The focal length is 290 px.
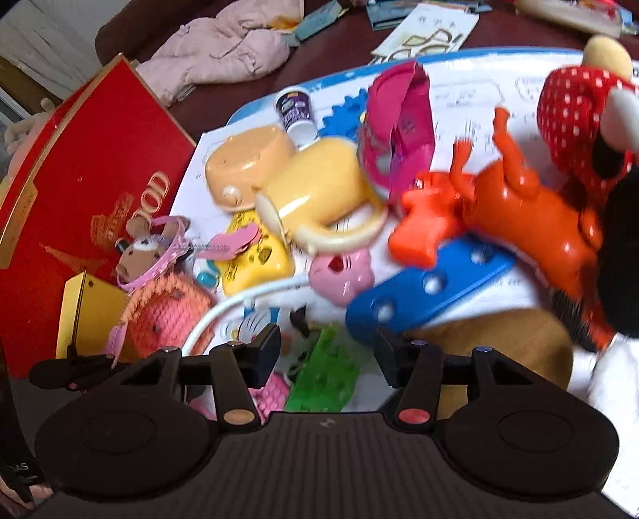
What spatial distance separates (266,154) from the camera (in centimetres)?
25.7

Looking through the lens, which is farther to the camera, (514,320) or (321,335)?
(321,335)

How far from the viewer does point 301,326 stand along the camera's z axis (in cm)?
22.8

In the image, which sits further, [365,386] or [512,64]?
[512,64]

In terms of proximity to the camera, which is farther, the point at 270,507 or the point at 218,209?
the point at 218,209

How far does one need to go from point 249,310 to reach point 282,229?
0.278ft

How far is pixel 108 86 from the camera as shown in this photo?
9.45 inches

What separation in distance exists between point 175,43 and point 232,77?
35.4 cm

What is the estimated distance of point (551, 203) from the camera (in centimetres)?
13.3

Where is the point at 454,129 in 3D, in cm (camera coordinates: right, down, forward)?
(12.5, -12.9, 25.5)

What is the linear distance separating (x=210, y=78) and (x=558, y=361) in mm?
775

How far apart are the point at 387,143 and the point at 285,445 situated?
152mm

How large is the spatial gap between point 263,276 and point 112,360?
0.155 metres

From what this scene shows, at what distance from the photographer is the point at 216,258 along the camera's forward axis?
0.806ft

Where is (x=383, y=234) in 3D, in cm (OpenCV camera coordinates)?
(4.4, -2.0, 22.9)

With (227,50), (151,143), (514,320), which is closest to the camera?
(514,320)

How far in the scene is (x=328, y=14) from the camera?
55.5cm

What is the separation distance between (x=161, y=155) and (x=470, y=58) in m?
0.431

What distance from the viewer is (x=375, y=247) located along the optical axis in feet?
0.751

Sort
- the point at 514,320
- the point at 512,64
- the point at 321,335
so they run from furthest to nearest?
the point at 512,64
the point at 321,335
the point at 514,320

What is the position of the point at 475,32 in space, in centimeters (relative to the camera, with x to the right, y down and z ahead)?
(24.4, -37.6, 34.0)

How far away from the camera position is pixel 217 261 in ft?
0.873

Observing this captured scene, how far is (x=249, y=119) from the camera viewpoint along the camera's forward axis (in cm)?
39.3
